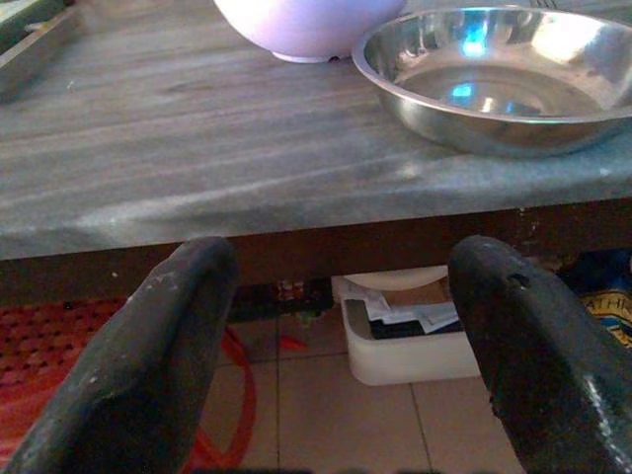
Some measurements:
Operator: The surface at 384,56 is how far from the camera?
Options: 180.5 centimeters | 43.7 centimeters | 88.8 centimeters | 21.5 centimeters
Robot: 21.5 centimeters
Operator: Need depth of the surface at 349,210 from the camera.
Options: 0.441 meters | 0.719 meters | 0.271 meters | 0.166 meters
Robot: 0.166 meters
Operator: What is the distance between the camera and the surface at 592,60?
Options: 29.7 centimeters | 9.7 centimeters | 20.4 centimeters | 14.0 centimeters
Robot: 20.4 centimeters
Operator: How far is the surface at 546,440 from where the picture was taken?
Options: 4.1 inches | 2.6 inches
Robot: 2.6 inches
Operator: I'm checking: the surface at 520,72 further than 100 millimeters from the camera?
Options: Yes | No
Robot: Yes
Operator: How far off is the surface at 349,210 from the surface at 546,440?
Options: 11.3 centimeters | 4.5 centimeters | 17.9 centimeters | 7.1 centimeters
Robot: 11.3 centimeters
